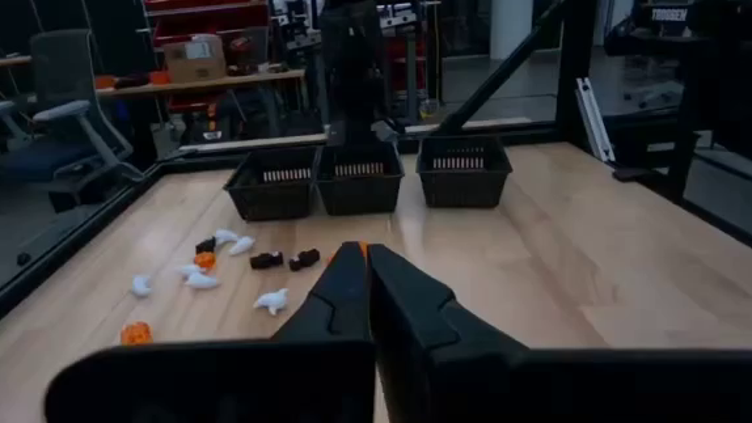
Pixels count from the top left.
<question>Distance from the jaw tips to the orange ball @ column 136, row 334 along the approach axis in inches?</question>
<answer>7.7 in along the approach axis.</answer>
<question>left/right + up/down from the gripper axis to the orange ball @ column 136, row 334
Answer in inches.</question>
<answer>Move the gripper 7.3 in to the left and 7.0 in down.</answer>
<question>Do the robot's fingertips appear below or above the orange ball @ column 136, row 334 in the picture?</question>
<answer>The robot's fingertips appear above the orange ball @ column 136, row 334 in the picture.</answer>
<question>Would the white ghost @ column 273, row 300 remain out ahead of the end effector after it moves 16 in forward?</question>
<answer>No</answer>
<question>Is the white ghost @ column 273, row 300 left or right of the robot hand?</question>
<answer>For the white ghost @ column 273, row 300, it's left.</answer>
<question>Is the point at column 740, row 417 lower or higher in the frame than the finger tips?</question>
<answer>The point at column 740, row 417 is lower in the frame.</answer>
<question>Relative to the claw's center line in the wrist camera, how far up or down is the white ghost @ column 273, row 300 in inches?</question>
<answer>Moving 6.5 in down aligns it.</answer>
